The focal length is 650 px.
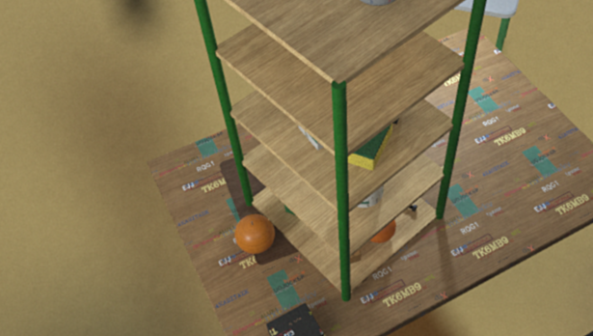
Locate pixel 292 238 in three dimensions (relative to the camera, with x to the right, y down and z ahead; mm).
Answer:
(-8, 150, 1377)

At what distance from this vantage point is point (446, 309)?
2123 millimetres

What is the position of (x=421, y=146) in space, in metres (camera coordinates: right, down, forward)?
(0.218, -0.038, 1.114)

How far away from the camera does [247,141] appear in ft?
5.11

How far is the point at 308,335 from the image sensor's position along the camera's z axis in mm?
1220

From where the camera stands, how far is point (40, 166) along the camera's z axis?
261.1 cm

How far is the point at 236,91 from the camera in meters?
2.77

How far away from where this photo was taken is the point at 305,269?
1.34m

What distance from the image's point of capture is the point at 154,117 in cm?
271.9

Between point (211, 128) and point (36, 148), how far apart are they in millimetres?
708

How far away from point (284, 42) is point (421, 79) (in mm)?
259

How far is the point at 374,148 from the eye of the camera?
3.519 feet

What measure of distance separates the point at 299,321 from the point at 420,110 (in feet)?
1.50

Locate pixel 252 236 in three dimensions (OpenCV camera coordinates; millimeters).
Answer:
(-89, 138, 1319)

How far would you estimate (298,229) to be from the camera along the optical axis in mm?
1390

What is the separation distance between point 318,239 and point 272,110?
0.33 meters

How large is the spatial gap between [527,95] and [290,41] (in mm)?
930
